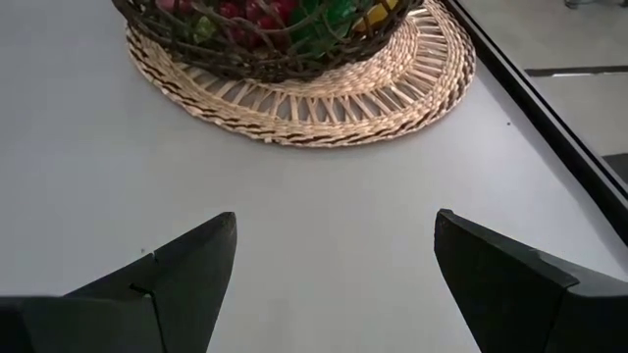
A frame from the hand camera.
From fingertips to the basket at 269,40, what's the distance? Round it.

It's 0.15 m.

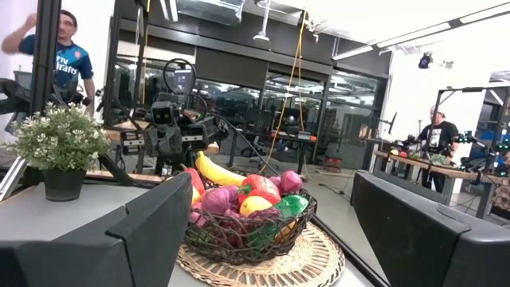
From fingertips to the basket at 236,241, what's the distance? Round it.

It's 0.32 m.

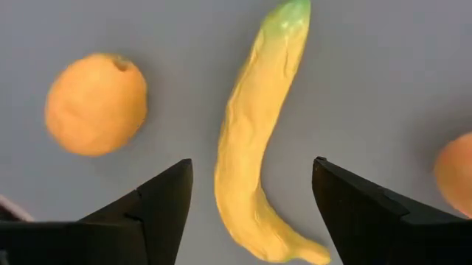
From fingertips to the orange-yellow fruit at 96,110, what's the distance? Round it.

It's 0.10 m.

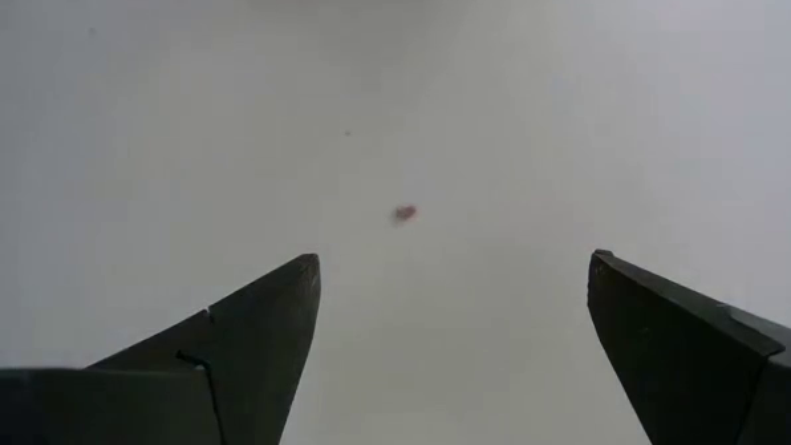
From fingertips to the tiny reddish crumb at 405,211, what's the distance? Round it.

It's 0.11 m.

